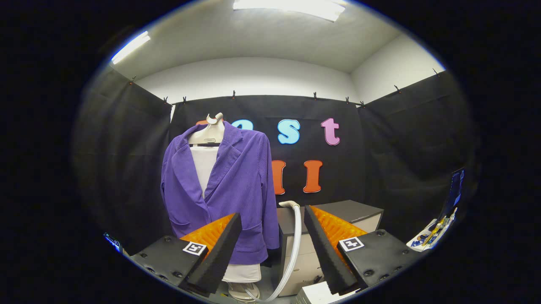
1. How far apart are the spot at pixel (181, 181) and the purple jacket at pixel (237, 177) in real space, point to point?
approximately 20.4 cm
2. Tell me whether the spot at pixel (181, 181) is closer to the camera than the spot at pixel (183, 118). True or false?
true
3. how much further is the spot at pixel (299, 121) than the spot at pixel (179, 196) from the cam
approximately 84.4 cm
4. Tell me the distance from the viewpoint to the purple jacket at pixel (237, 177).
approximately 44.0 cm
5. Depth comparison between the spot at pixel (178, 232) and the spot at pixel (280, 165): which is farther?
the spot at pixel (280, 165)
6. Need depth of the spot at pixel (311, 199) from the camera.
approximately 116.2 cm
